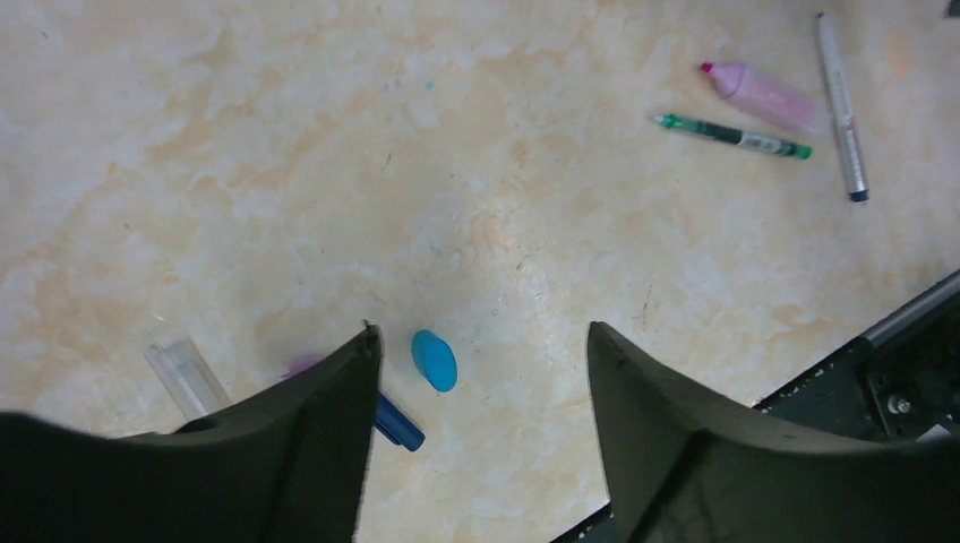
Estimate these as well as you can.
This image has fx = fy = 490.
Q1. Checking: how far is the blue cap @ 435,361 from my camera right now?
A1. 226 mm

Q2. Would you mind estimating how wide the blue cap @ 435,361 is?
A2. 18 mm

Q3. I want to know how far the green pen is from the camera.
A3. 308 mm

